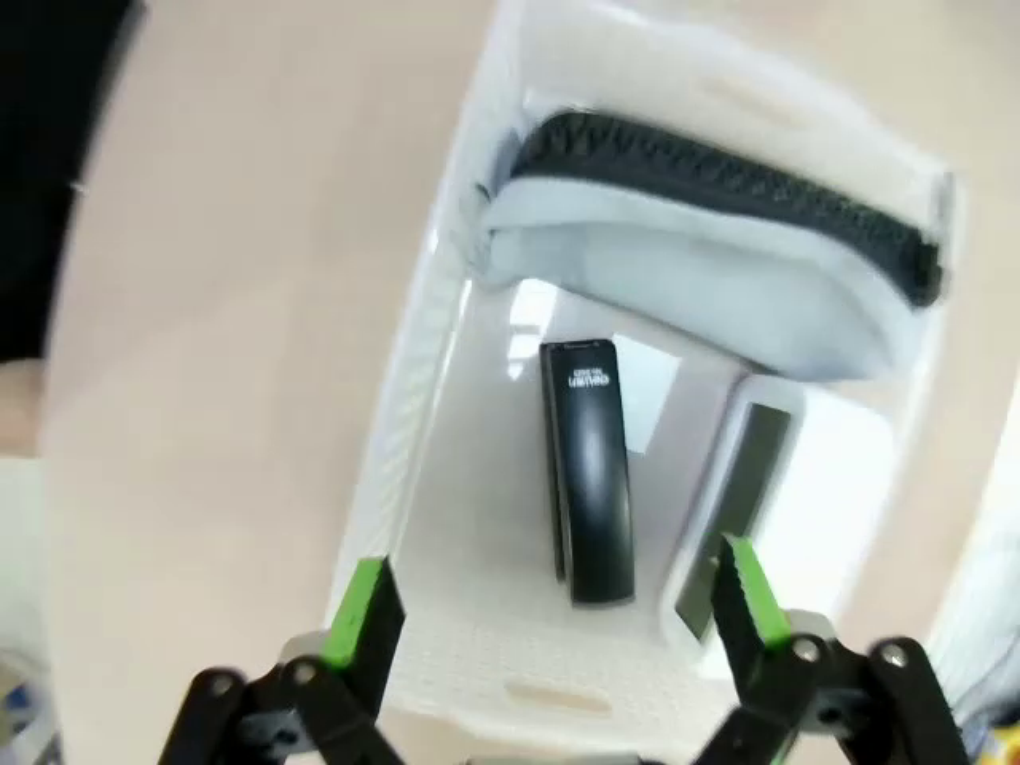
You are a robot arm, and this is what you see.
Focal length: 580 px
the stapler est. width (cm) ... 3
